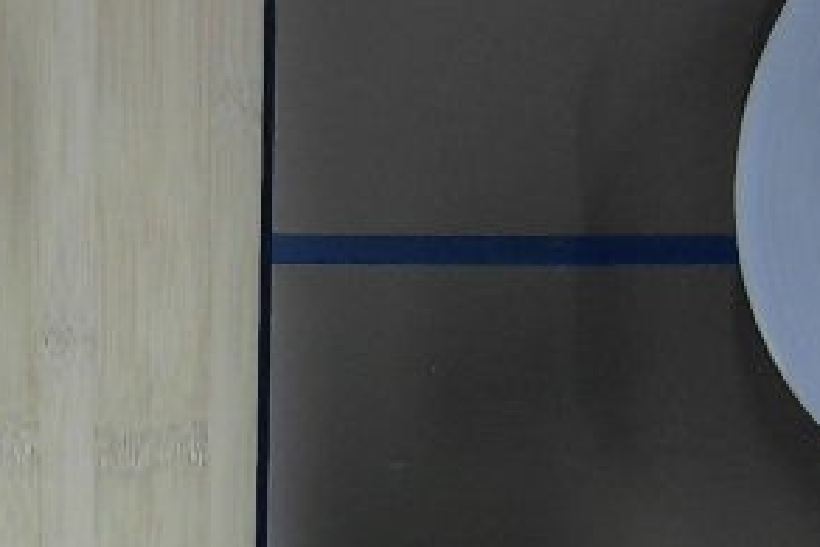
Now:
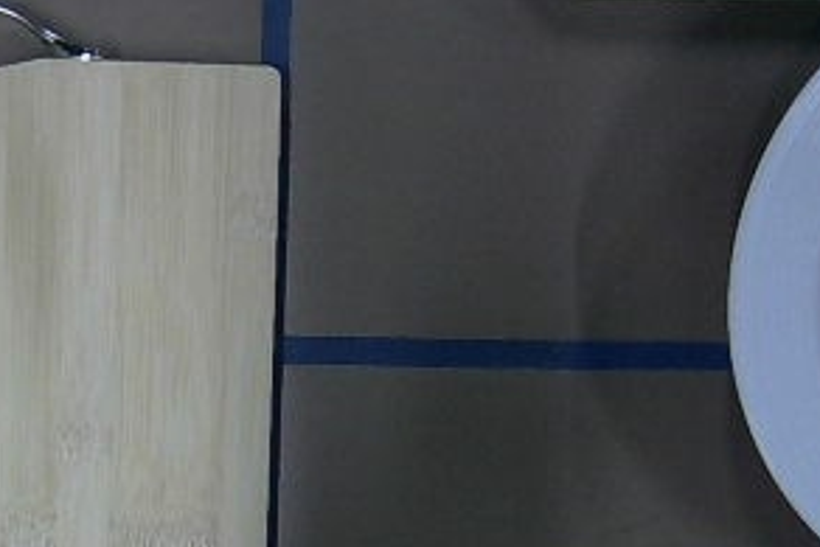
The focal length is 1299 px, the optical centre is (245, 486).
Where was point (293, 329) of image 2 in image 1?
[282, 226]
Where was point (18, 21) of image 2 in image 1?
out of view
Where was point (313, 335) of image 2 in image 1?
[303, 232]
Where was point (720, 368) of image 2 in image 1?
[727, 262]
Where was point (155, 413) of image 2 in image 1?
[140, 316]
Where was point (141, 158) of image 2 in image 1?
[120, 47]
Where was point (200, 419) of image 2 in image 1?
[186, 321]
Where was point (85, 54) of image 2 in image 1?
out of view
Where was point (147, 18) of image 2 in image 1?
out of view
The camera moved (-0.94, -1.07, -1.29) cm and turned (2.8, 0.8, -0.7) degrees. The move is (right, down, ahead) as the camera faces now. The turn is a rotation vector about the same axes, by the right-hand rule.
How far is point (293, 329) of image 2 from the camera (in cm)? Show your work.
Match in image 1: (282, 226)
Lens distortion: small
Corrected for the turn = (282, 226) rotated by (-2.8, -0.8, 0.7) degrees = (266, 292)
Parallax in y = 292 − 329 = -37 px
Pixels from centre = 292 − 486 = -194 px
Depth = (focal length × move down − pixels from centre × move ahead) / parallax = (1299 × (-1.07) − (-194) × (-1.29)) / (-37) = (-1389.93 − 250.26) / (-37) = -1640.19 / (-37) = 44.3 cm
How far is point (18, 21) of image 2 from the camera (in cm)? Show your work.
Match in image 1: out of view, so can't triangulate
Depth by eye ≈ 43.6 cm
